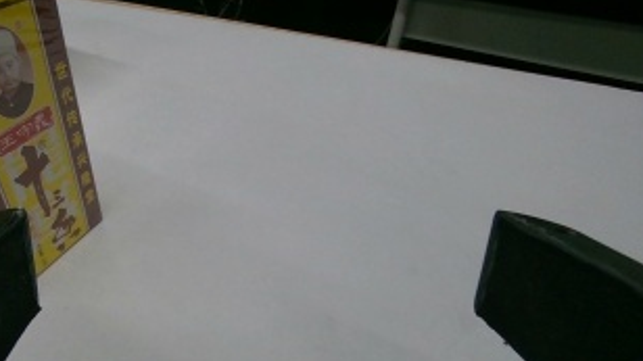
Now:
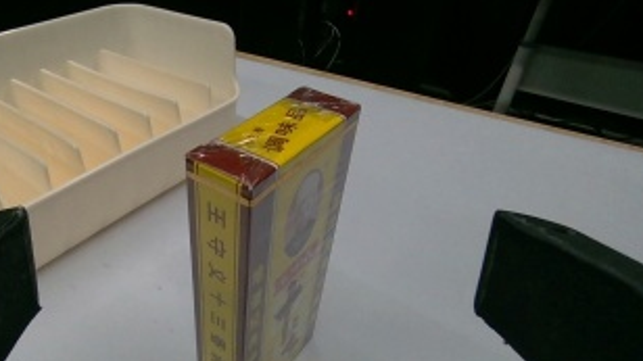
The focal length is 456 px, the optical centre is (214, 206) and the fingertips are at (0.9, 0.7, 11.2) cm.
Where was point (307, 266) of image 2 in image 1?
[45, 134]
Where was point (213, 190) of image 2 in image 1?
out of view
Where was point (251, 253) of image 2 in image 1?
out of view
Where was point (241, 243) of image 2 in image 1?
out of view
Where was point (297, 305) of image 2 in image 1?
[51, 176]
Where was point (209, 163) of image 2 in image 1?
out of view
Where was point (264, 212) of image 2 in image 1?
out of view
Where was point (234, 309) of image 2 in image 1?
out of view
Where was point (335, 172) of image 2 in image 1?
[39, 37]
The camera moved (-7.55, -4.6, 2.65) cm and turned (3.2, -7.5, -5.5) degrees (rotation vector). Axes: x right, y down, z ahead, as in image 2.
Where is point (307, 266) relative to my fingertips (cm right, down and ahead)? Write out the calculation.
In image 1: (45, 134)
Lens distortion: small
With the camera's turn undone = (45, 134) rotated by (-3.2, 7.5, 5.5) degrees = (117, 150)
Disparity in x = 117 - 307 = -190 px
Pixels from centre = 117 - 214 = -97 px
Depth = (focal length * move right - pixels from centre * move ahead) / disparity = (456 * (-7.55) - (-97) * 2.65) / (-190) = (-3442.8 - (-257.05)) / (-190) = -3185.75 / (-190) = 16.8 cm
Right of the camera = (x - centre x) * depth / focal length = (307 - 214) * 16.8 / 456 = 3.4 cm
Down from the camera = (y - centre y) * depth / focal length = (266 - 206) * 16.8 / 456 = 2.2 cm
From the fingertips = (right, down, depth) - fingertips = (3.4, 2.2, 16.8) - (0.9, 0.7, 11.2) = (2.5, 1.5, 5.6) cm
Between the fingers? no
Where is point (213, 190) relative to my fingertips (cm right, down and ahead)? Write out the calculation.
In image 1: out of view, so can't triangulate
Depth ≈ 12.0 cm
Right of the camera = (x - centre x) * depth / focal length = (213 - 214) * 12.0 / 456 = 0.0 cm
Down from the camera = (y - centre y) * depth / focal length = (190 - 206) * 12.0 / 456 = -0.4 cm
From the fingertips = (right, down, depth) - fingertips = (0.0, -0.4, 12.0) - (0.9, 0.7, 11.2) = (-0.9, -1.1, 0.8) cm
Between the fingers? maybe
